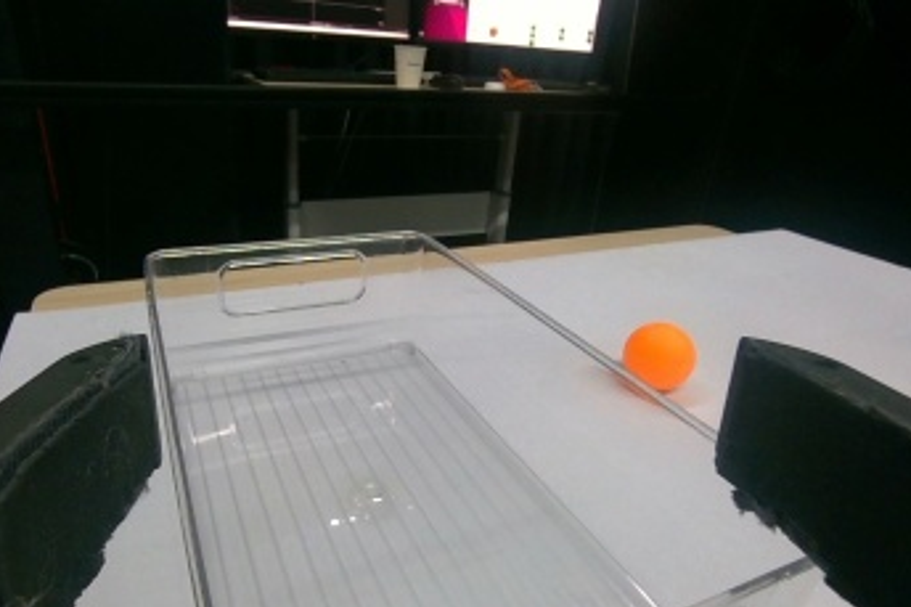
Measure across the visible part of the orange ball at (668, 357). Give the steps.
Real size ~ 3.7 cm
Opposite edges: (634, 335), (689, 371)
Size in pixels = sqrt((689 - 634)**2 + (371 - 335)**2) = 66 px
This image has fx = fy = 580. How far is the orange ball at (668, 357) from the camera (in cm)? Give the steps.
Depth = focal length * real size / size in pixels = 580 * 3.7 / 66 = 32.5 cm
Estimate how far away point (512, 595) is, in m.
0.216
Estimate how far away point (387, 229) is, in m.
2.116
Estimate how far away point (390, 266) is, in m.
0.371
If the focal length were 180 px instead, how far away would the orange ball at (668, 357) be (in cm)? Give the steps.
Depth = focal length * real size / size in pixels = 180 * 3.7 / 66 = 10.1 cm
